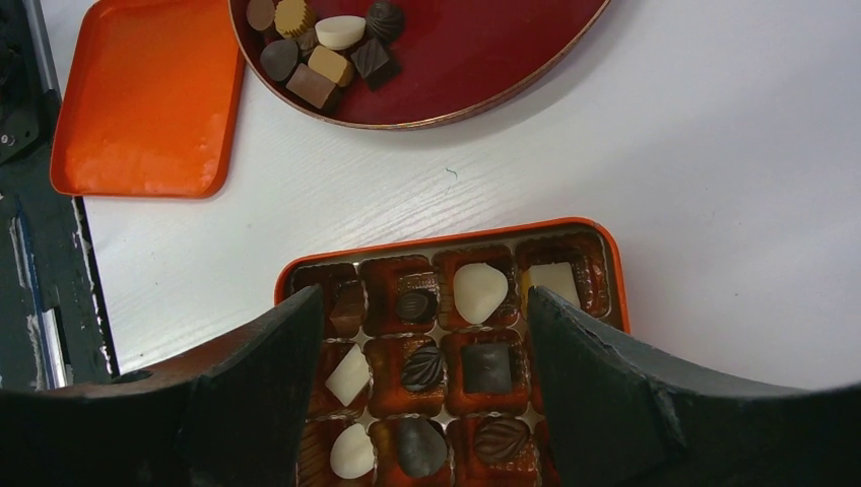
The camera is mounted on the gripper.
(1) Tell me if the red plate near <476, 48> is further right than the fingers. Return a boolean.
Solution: true
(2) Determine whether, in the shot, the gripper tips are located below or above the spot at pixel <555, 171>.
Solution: below
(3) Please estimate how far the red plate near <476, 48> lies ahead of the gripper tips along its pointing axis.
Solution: 20.6 cm
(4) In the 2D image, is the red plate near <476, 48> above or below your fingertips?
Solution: above
